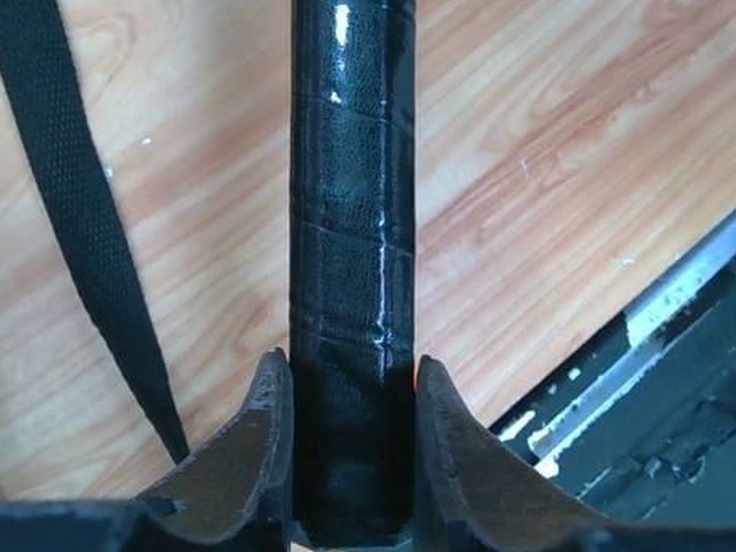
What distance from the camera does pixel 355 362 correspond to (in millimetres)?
128

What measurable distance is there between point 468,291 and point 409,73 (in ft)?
0.353

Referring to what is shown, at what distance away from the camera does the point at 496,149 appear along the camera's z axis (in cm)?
22.7

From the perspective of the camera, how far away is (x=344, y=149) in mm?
129

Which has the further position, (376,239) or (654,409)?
(654,409)

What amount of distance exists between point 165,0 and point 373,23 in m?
0.094

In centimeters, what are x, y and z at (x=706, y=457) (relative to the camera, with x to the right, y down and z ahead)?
(12.6, 6.8, 25.7)

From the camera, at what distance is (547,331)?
238 mm

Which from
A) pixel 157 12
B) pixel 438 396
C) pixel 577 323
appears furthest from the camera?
pixel 577 323

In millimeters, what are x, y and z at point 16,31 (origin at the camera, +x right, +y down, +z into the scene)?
(-93, -65, 185)

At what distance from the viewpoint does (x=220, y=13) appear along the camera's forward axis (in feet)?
0.659

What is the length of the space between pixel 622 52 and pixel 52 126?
0.182 m

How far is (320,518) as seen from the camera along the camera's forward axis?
0.413 ft

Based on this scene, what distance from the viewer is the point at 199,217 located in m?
0.203

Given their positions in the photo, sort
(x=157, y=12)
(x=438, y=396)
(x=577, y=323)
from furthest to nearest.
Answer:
(x=577, y=323), (x=157, y=12), (x=438, y=396)

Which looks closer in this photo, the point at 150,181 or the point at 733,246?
the point at 150,181

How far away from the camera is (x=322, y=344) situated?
12.9cm

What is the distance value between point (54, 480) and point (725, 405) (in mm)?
233

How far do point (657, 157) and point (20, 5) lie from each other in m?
0.205

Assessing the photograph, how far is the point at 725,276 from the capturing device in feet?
0.849

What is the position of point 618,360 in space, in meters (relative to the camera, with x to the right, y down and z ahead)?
(0.090, 0.030, 0.248)
